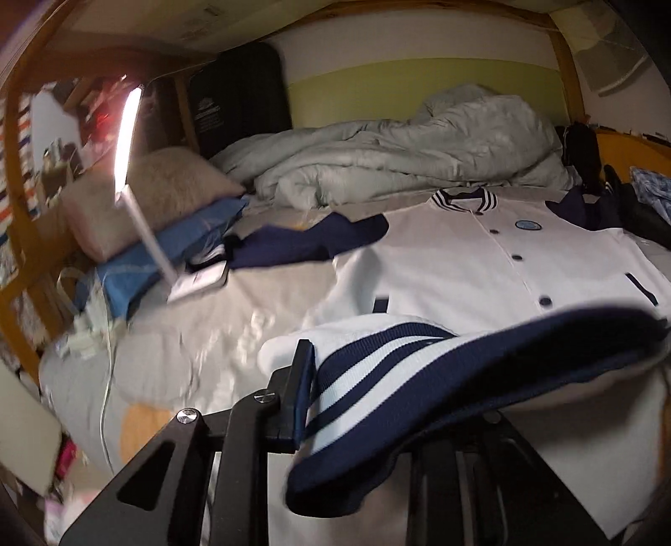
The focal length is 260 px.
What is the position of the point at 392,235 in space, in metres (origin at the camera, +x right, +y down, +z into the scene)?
(0.115, -0.088, 0.494)

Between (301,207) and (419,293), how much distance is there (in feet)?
1.86

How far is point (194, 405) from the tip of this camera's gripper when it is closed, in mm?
185

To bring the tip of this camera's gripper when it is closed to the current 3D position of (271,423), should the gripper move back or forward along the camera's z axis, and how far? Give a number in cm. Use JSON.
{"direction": "back", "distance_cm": 6.1}

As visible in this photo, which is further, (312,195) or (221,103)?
(221,103)

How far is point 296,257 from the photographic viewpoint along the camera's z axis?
0.45 m

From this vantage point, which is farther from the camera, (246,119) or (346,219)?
(246,119)

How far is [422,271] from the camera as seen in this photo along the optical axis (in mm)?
352

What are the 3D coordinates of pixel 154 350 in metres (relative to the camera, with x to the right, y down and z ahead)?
(-0.258, 0.101, 0.296)

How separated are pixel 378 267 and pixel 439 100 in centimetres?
92.3

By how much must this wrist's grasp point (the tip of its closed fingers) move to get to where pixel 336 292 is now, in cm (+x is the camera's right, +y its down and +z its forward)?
(0.3, -2.0, 16.6)

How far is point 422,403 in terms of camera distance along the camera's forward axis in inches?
2.48

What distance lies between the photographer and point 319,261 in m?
0.44

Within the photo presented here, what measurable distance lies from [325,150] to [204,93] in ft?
2.61

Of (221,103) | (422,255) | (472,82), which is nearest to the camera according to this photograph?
(422,255)

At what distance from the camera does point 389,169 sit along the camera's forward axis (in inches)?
27.32

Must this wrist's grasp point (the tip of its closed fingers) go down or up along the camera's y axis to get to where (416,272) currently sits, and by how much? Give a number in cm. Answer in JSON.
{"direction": "up", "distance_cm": 4.6}

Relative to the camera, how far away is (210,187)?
799 millimetres

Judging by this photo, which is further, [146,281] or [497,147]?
[497,147]

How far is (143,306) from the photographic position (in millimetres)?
431

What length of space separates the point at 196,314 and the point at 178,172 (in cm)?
60.1

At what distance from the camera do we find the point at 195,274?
1.570ft

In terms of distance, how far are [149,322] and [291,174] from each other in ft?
1.98

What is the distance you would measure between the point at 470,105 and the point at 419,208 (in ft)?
1.51

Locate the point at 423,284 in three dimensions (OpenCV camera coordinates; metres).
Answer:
(0.116, 0.006, 0.319)

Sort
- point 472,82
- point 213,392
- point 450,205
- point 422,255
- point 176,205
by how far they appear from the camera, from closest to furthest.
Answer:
1. point 213,392
2. point 422,255
3. point 450,205
4. point 176,205
5. point 472,82

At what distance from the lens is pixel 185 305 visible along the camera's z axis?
15.75 inches
